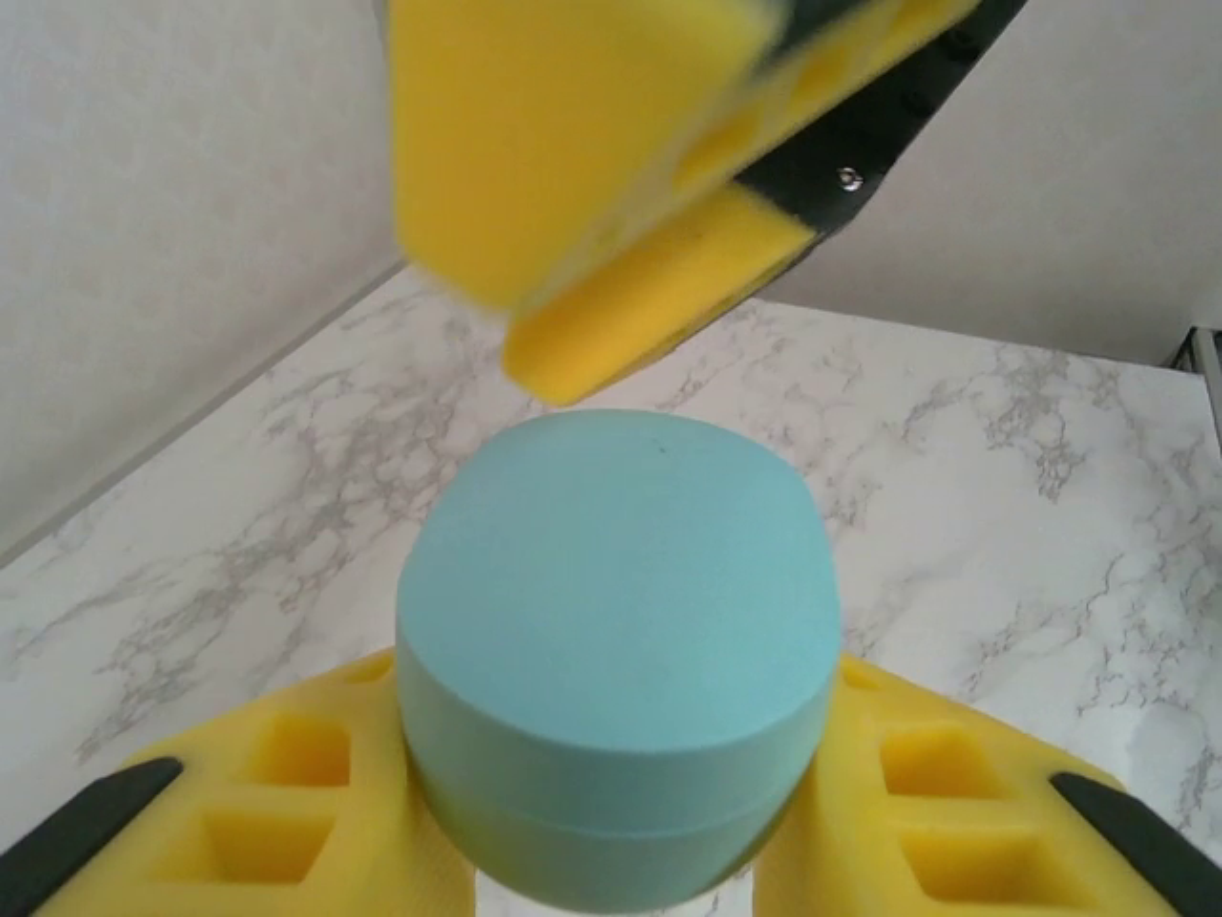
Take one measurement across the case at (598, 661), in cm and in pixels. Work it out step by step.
Actual size ≈ 3.6 cm
Edges: (398, 661), (835, 661)
Size in pixels = 835 - 398 = 437 px
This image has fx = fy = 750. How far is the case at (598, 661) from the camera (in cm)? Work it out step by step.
Distance from the camera = focal length · actual size / size in pixels = 750 · 3.6 / 437 = 6.2 cm
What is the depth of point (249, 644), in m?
0.421
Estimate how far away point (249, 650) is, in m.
0.417
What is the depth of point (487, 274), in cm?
7.0
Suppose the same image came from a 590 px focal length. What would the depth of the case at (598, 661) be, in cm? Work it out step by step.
Distance from the camera = focal length · actual size / size in pixels = 590 · 3.6 / 437 = 4.9 cm
